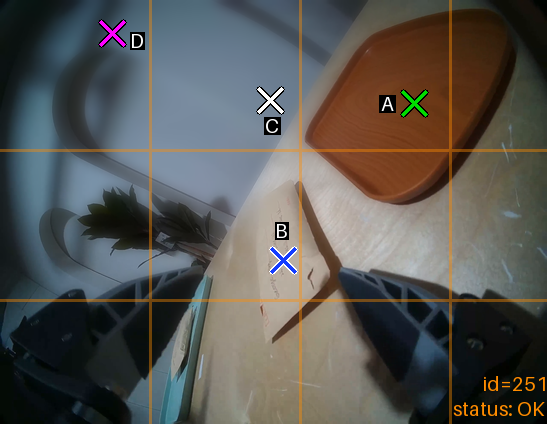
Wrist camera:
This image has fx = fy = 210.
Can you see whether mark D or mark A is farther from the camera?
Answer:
mark D
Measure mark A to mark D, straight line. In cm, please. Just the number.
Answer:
171.3
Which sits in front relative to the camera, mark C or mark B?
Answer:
mark B
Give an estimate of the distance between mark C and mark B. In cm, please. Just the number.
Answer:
130.8
